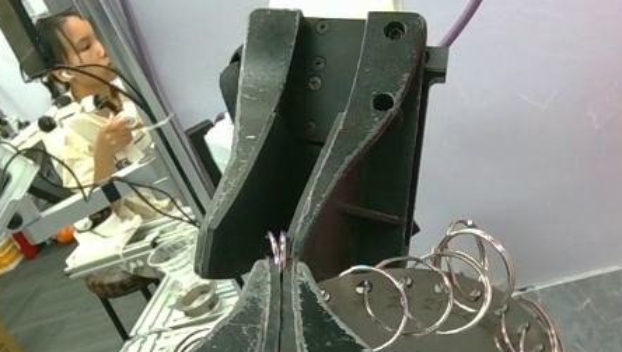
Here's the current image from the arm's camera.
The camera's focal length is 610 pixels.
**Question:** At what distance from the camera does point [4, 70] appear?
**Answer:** Its depth is about 13.3 feet.

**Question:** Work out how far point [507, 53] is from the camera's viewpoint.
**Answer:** It's roughly 2.4 feet from the lens.

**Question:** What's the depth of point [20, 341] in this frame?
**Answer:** Somewhere near 10.7 feet.

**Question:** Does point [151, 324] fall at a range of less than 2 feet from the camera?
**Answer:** no

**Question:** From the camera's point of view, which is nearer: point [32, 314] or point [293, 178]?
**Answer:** Point [293, 178], by the look of it.

